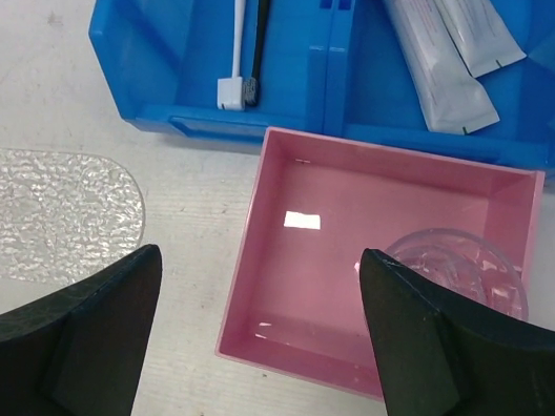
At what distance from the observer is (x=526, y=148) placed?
25.9 cm

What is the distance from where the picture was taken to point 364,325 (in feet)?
1.010

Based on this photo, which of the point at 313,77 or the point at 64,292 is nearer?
the point at 64,292

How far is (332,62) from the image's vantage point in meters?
0.232

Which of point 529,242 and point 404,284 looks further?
point 529,242

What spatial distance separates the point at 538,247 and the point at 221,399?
262mm

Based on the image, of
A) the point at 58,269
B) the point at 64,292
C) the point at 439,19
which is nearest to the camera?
the point at 64,292

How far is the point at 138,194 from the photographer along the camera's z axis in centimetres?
35.2

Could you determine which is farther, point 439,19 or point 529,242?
point 439,19

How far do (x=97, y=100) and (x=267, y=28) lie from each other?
0.547 feet

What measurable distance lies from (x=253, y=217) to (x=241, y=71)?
145 millimetres

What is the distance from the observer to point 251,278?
299mm

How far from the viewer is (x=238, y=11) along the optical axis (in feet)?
1.140

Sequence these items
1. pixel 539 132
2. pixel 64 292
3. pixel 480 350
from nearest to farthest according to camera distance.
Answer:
pixel 480 350 → pixel 64 292 → pixel 539 132

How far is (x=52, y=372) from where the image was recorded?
2.89 inches

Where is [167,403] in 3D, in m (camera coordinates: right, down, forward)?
(-0.087, 0.155, 0.324)

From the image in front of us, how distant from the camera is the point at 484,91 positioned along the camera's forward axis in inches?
11.90

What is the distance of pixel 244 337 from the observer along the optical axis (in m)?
0.302

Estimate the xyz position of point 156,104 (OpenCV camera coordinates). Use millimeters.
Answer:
(-89, -76, 300)

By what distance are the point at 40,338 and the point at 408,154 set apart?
0.229 metres

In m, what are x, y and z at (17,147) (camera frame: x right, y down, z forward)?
(-0.243, -0.057, 0.377)

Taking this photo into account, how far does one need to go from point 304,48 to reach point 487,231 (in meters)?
0.203

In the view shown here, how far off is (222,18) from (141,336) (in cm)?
31.2
